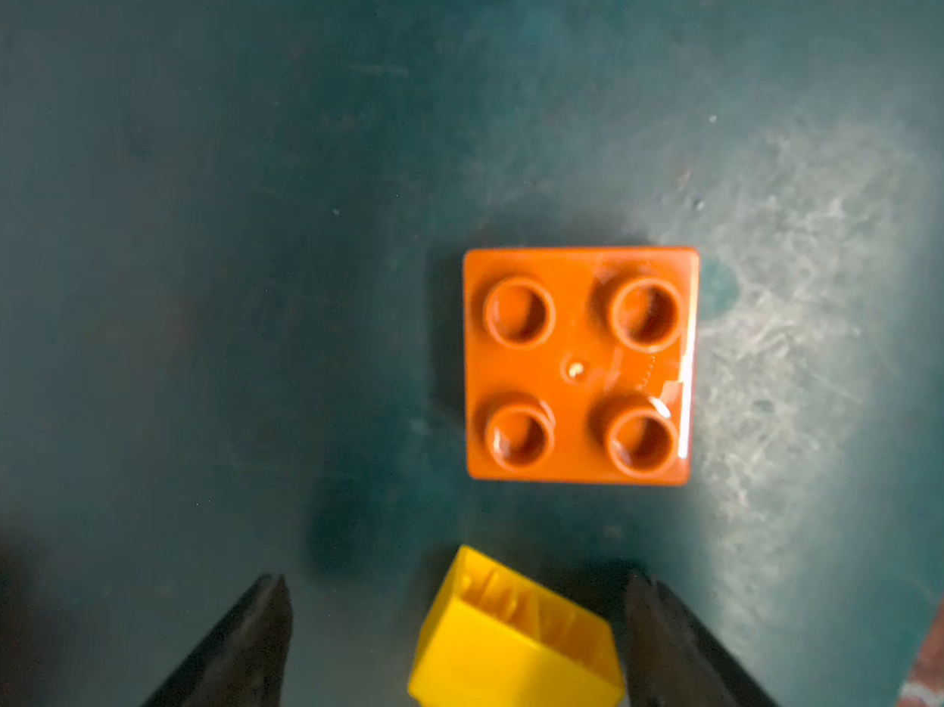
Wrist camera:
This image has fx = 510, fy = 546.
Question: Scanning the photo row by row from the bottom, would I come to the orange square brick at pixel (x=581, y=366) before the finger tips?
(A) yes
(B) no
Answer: B

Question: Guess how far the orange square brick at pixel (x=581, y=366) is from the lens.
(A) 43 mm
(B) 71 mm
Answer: B

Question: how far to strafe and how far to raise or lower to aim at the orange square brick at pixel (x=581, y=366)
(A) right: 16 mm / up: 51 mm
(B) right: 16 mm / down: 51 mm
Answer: A

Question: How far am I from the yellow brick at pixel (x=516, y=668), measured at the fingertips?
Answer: 18 mm

